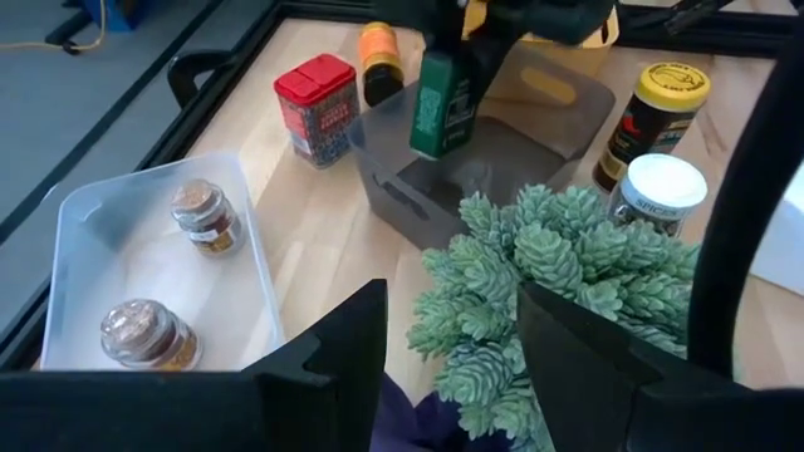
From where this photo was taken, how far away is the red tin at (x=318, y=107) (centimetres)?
It's about 35.6cm away.

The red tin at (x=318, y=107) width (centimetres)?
About 7.3cm.

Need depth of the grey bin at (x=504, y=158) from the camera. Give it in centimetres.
Its depth is about 40.7cm.

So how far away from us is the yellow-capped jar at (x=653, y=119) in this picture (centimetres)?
The camera is 31.0cm from the yellow-capped jar at (x=653, y=119).

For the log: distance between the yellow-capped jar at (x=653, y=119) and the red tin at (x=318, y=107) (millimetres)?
Somewhere around 272mm.

